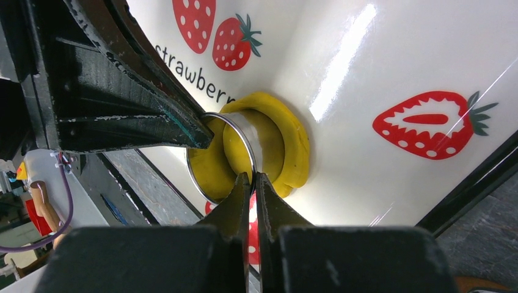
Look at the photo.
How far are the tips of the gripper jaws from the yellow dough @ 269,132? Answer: 29 mm
